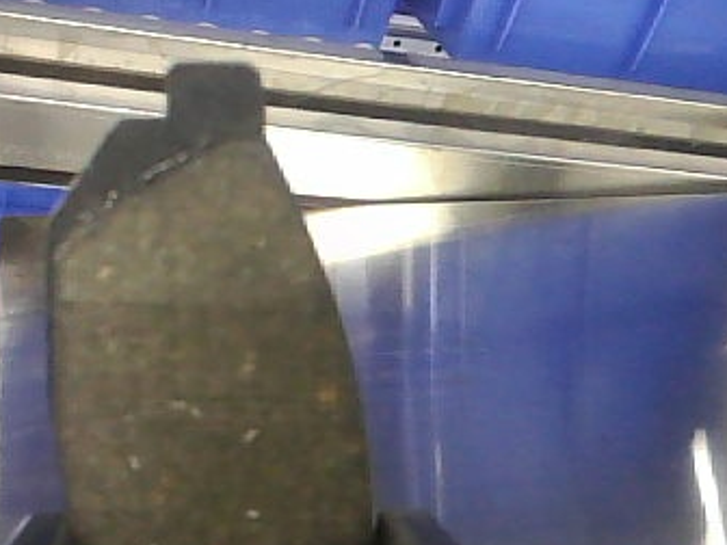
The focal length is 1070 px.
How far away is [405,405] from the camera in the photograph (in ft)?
1.55

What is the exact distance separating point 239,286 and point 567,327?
0.45 m

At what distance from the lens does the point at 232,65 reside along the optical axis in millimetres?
128

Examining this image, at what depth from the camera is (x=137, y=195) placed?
11.0cm

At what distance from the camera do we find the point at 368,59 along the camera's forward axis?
63.2 centimetres

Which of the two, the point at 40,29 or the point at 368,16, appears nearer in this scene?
the point at 40,29

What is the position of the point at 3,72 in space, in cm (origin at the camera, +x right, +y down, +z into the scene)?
(-19.7, -11.0, 57.1)

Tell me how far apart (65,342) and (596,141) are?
63.7 centimetres

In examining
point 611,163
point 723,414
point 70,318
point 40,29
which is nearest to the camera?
point 70,318

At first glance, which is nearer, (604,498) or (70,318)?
(70,318)

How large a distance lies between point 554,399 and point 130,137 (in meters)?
0.40

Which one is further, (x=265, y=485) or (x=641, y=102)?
(x=641, y=102)

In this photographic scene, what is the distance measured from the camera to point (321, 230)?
1.940 ft

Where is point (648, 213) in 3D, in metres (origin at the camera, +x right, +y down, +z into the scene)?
(0.166, -0.035, 0.661)

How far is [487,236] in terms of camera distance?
607mm

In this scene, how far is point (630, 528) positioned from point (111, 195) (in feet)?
1.17

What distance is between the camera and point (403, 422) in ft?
1.52

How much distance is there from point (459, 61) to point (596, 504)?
322mm

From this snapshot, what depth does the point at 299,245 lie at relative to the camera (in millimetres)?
113

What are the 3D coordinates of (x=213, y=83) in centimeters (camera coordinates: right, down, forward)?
(-1.7, -2.2, 12.1)

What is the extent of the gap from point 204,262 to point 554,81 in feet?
1.97

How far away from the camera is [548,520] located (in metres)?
0.42

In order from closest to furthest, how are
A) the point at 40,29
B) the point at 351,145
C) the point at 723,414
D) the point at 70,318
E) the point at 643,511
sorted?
the point at 70,318 → the point at 643,511 → the point at 723,414 → the point at 40,29 → the point at 351,145
